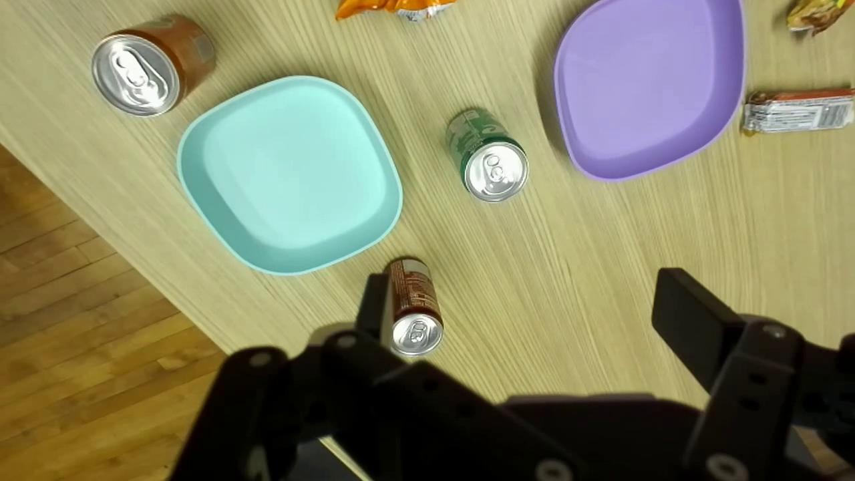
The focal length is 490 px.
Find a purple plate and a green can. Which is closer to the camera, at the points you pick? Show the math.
Purple plate: at (651, 52), depth ≈ 47.0 cm
Green can: at (491, 161), depth ≈ 39.8 cm
Depths: 39.8 < 47.0
Answer: green can
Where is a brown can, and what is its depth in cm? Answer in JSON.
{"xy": [417, 319], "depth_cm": 46.4}
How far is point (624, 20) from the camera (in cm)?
45.1
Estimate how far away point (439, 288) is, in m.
0.577
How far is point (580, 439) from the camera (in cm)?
8.8
